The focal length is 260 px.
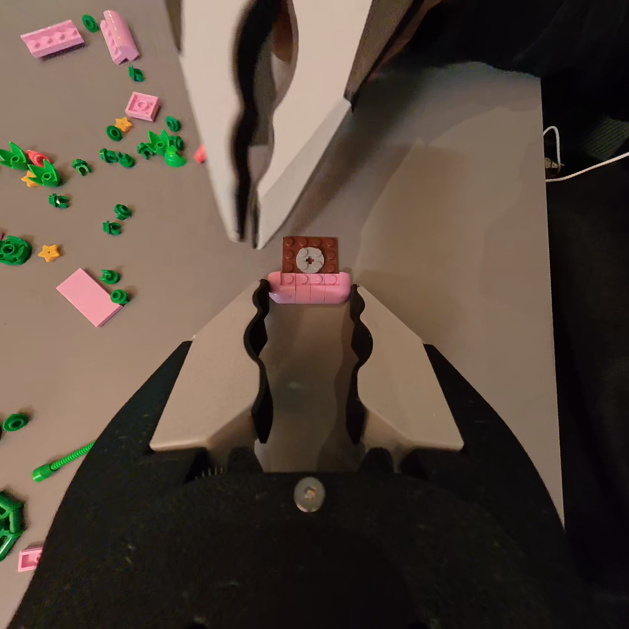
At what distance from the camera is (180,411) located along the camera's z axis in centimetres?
7.0

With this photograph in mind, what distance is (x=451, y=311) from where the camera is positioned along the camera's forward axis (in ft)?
0.513

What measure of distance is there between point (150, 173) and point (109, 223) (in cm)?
4.2

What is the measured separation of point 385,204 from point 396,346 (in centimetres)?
11.3

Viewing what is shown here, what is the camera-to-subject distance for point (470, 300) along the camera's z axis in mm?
159

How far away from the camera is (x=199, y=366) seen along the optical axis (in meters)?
0.083

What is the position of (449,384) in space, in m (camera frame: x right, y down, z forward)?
(0.040, 0.021, 0.078)

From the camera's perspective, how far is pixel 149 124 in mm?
170

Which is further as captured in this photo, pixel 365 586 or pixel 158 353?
pixel 158 353

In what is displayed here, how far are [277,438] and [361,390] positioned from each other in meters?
0.080

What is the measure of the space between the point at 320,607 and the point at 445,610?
1.8 cm

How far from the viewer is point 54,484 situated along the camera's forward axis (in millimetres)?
125

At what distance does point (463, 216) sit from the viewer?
17.1 centimetres

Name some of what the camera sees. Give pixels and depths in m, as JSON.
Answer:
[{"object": "brown plate", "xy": [289, 248], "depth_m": 0.153}, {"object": "table", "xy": [442, 204], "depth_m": 0.172}, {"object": "green stem", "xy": [63, 461], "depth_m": 0.124}, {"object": "build", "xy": [308, 272], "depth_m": 0.148}, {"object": "flat pink tile", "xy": [88, 296], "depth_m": 0.142}]

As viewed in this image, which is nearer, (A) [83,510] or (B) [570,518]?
(A) [83,510]

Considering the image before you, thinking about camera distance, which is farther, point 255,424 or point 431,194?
point 431,194

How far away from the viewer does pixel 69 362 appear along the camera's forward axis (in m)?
0.137

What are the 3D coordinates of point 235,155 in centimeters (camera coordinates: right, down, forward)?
(-3.1, -6.1, 10.1)
